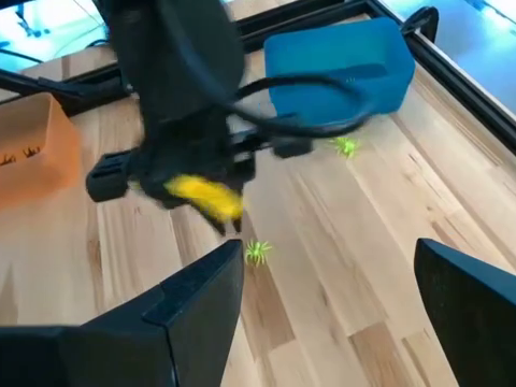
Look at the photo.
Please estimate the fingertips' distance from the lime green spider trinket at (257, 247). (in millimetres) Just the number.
285
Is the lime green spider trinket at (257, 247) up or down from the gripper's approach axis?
down
